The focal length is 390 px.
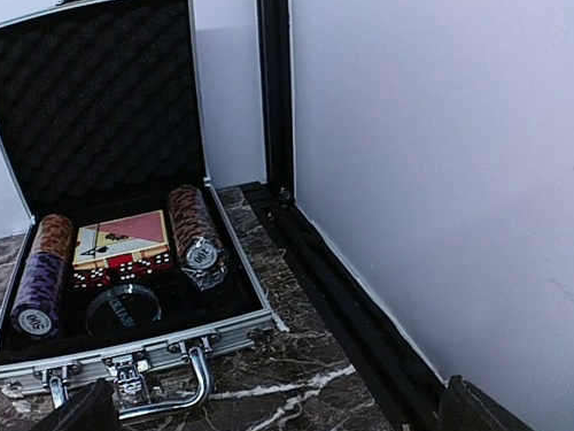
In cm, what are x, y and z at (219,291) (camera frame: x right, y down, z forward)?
(-5.4, 6.1, 30.8)

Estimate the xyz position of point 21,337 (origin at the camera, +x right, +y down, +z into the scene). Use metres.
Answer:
(-0.202, 0.094, 0.243)

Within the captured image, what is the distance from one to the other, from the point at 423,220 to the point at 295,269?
0.133 m

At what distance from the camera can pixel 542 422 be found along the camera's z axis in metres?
0.182

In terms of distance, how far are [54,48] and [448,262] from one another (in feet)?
1.185

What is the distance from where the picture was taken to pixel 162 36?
31.2cm

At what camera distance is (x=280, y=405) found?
0.227 m

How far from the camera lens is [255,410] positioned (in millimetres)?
223

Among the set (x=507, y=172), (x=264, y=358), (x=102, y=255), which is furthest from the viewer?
(x=102, y=255)

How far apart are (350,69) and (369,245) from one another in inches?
6.19

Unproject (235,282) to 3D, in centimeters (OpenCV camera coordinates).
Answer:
(-3.9, 5.1, 29.8)

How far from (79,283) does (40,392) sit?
0.103 meters

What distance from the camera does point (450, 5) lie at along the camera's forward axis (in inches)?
7.69

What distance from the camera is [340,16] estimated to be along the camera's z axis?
307mm

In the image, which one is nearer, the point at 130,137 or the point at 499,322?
the point at 499,322

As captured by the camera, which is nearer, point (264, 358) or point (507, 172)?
point (507, 172)

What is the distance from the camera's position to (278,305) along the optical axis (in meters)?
0.306

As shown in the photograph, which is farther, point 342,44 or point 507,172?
point 342,44

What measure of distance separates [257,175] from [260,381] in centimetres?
32.2

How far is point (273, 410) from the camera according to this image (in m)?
0.223

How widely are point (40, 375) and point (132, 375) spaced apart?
0.217 ft

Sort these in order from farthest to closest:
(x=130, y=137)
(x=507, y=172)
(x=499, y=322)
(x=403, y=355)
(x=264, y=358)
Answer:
(x=130, y=137) → (x=403, y=355) → (x=264, y=358) → (x=499, y=322) → (x=507, y=172)

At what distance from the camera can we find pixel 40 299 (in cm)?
25.1
